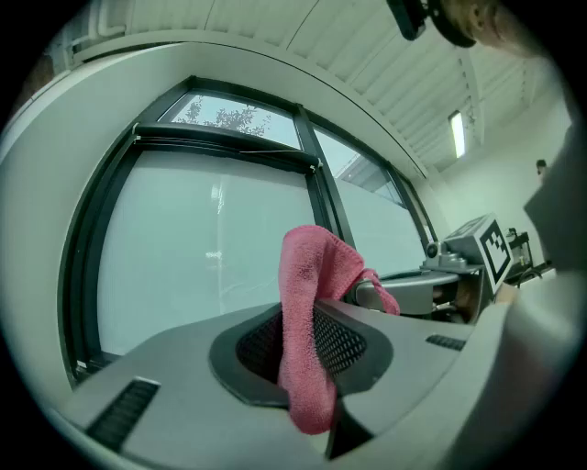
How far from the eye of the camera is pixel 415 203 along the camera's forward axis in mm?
2009

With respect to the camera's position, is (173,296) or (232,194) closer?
(173,296)

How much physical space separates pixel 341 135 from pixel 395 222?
113.6 centimetres

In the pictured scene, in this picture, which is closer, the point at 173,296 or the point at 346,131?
the point at 173,296

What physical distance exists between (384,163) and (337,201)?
6.822 feet

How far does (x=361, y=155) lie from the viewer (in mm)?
1552

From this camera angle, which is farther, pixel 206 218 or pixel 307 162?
pixel 307 162

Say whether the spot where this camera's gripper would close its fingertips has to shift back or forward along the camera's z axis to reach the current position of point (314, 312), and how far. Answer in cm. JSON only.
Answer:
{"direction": "back", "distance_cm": 2.0}

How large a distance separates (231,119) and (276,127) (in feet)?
1.088

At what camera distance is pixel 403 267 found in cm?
95.1

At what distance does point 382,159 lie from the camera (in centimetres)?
182.8

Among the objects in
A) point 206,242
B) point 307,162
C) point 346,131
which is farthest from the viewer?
point 346,131

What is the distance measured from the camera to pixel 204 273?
356 mm

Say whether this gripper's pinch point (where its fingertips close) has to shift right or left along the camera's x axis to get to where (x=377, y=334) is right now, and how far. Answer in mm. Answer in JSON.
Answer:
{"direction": "right", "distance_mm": 29}

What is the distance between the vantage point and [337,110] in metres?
1.171

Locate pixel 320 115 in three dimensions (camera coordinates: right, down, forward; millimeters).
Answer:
(264, -1249, 1196)

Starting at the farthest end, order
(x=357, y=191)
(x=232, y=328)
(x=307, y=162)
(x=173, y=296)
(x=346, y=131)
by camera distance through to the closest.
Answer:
(x=346, y=131)
(x=357, y=191)
(x=307, y=162)
(x=173, y=296)
(x=232, y=328)

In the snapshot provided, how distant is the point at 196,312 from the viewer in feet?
0.994

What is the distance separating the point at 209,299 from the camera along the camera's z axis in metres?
0.334

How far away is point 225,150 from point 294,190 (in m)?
0.362

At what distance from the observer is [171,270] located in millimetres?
309

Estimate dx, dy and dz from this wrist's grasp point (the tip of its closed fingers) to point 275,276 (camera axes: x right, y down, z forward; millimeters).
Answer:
(-76, 96, 344)

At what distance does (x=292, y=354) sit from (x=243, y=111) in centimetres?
125.9

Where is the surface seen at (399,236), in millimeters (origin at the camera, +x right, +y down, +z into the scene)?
(967, 33, 1115)

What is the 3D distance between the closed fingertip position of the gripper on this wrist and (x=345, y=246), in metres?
0.054

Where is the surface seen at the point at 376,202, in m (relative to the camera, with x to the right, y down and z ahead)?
(0.719, -0.271, 1.116)

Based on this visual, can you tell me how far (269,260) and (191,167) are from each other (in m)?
0.486
